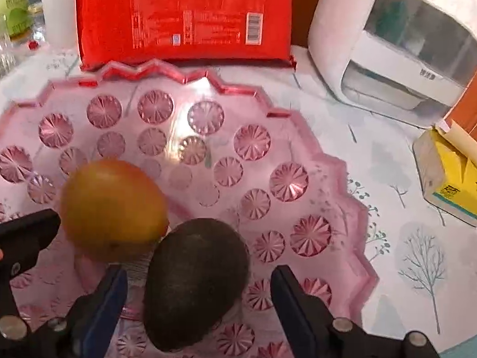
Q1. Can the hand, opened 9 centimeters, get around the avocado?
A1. Yes

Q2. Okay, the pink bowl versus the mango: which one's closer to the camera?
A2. mango

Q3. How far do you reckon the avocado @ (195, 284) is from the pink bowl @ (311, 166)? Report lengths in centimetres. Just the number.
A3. 11.5

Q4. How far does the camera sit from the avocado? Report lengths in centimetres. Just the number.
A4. 13.2

